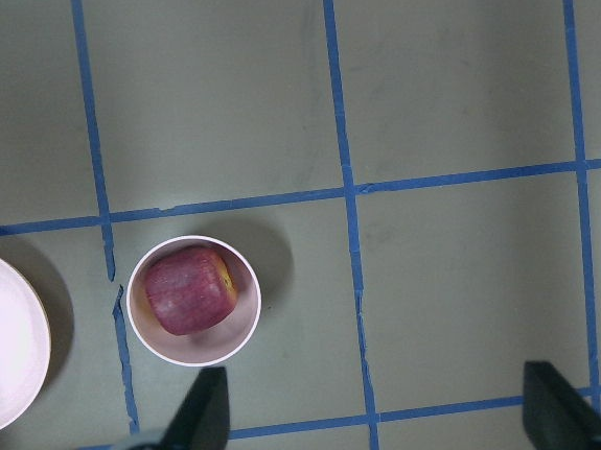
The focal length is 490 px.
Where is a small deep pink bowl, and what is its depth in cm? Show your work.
Location: (205, 348)
Edges: (126, 301), (260, 301)
Size in the image = 260 - 126 = 134 px
True size: about 12.0 cm
Distance from the camera = focal length * true size / size in the image = 490 * 12.0 / 134 = 43.9 cm
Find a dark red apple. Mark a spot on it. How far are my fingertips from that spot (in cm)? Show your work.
Where the fingertips would meet: pixel (372, 375), depth: about 16.0 cm
Dark red apple: pixel (191, 292), depth: about 42.8 cm
Ahead = object depth - fingertip depth = 42.8 - 16.0 = 26.8 cm
Right of the fingertips: about -13.9 cm
Down from the fingertips: about 2.3 cm
Total distance = sqrt(ahead^2 + right^2 + down^2) = sqrt(26.8^2 + (-13.9)^2 + 2.3^2) = 30.3 cm
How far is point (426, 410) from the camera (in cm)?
50.3
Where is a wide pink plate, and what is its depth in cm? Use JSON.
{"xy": [24, 325], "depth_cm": 47.9}
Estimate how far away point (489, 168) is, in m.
0.484
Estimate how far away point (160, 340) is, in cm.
45.0
